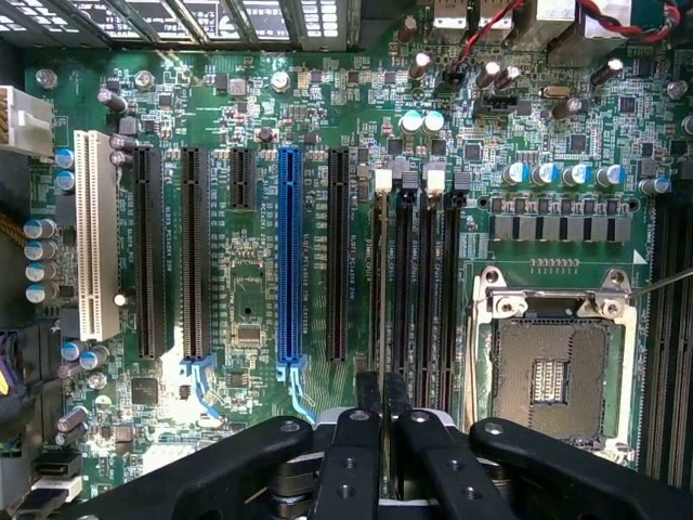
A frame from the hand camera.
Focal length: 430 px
[INFO] viewer distance to the bright blue socket seen at 288,256: 17.9cm
[INFO] 3D distance between the CPU socket seen at 556,374 and the white end clip seen at 381,180: 11.6cm
[INFO] the white end clip seen at 381,180 camera distance: 17.0cm
[INFO] the surface at 230,350 depth from viewpoint: 18.9cm
[INFO] the CPU socket seen at 556,374 observed depth: 18.9cm
[INFO] depth reading for the surface at 544,170: 17.6cm
[INFO] depth to the surface at 46,426: 17.8cm
